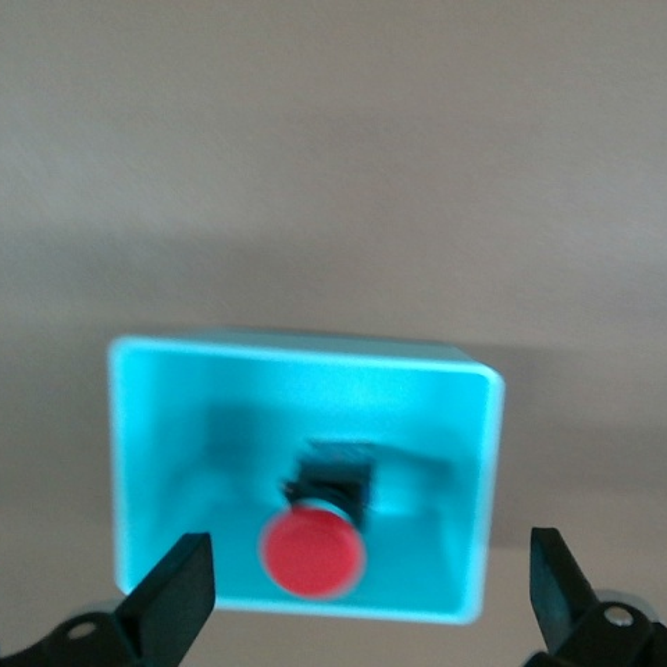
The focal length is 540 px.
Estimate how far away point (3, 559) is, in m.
0.293
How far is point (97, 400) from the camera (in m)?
0.276
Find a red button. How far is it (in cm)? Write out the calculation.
Location: (313, 549)
Edge pixels: (261, 552), (364, 552)
Apparent size = 364 - 261 = 103 px
Actual size: about 4.0 cm
Depth = focal length * actual size / apparent size = 540 * 4.0 / 103 = 21.0 cm
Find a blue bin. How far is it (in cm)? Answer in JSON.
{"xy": [217, 410], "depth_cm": 27.7}
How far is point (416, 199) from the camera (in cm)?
25.6
